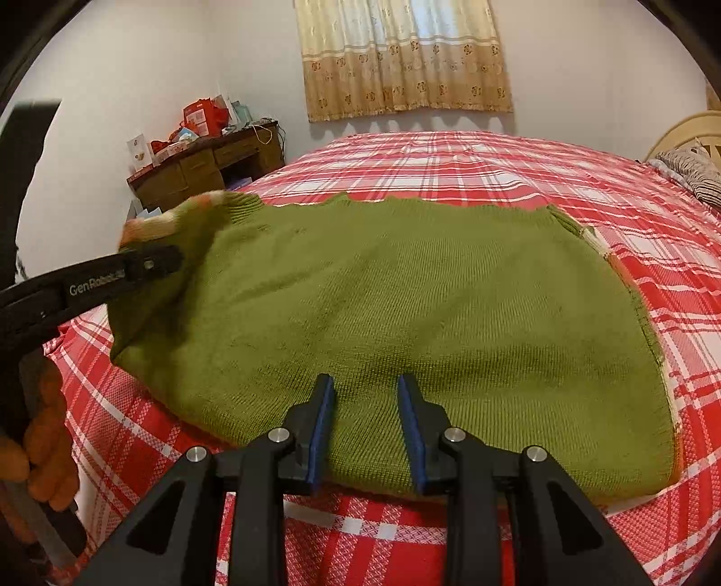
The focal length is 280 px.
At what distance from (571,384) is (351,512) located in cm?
10.3

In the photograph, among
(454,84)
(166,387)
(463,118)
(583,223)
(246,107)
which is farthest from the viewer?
(246,107)

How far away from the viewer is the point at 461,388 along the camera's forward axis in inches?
4.16

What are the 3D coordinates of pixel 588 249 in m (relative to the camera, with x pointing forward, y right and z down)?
(0.143, 0.159, -0.043)

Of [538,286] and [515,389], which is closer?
[515,389]

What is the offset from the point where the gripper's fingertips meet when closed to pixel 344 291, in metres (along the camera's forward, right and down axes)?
(0.031, -0.012, -0.047)

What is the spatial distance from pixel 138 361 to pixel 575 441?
226 millimetres

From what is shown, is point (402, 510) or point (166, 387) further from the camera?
point (166, 387)

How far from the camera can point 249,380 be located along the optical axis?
12.0cm

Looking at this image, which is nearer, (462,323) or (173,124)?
(462,323)

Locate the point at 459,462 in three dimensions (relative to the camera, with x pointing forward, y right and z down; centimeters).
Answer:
(6.5, 2.7, 4.2)

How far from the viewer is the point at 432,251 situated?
184 millimetres

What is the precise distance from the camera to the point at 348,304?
0.151 metres

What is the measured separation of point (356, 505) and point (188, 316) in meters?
0.152

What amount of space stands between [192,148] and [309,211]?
1508 mm

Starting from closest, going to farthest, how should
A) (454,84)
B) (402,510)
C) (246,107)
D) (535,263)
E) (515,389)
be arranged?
1. (402,510)
2. (515,389)
3. (535,263)
4. (454,84)
5. (246,107)

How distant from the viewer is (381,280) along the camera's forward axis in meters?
0.166

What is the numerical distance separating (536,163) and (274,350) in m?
0.614

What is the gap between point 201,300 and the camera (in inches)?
6.67

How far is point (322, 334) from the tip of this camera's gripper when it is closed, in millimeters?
33

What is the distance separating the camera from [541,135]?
54.44 inches

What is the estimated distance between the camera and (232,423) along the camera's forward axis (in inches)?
4.10

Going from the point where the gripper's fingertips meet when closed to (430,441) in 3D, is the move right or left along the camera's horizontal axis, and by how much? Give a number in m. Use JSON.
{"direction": "right", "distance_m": 0.019}

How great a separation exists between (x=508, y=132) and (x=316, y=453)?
220.5 centimetres

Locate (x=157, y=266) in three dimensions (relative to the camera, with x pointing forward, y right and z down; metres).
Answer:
(0.129, -0.121, -0.026)

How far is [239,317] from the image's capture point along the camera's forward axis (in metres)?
0.153

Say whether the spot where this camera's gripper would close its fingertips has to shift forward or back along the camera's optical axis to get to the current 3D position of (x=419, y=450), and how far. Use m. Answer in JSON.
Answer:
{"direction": "back", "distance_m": 0.057}
